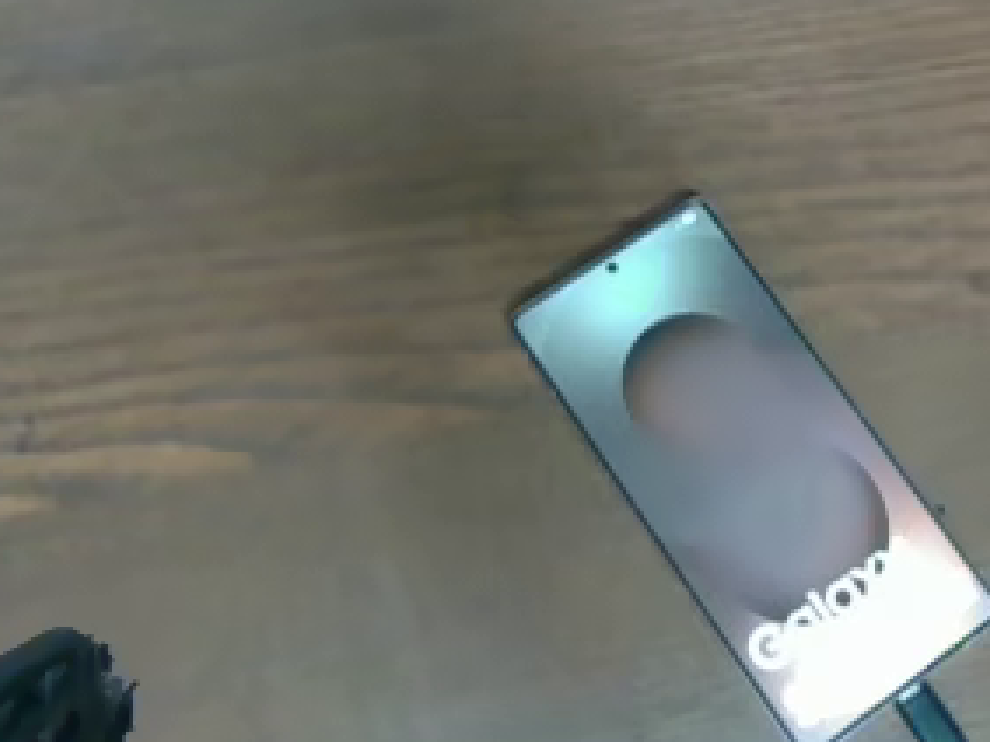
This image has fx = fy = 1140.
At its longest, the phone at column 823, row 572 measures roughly 6 inches.
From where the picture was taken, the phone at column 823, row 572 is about 14 inches away.
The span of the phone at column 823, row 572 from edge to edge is 3 inches.
